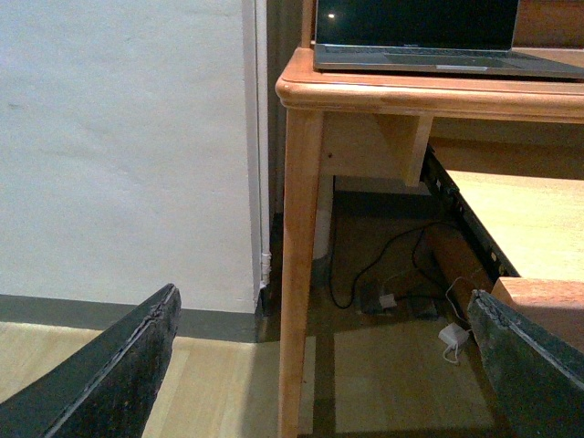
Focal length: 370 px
the desk leg at (305, 123) forward distance from tips along the gripper's axis: 11.4 inches.
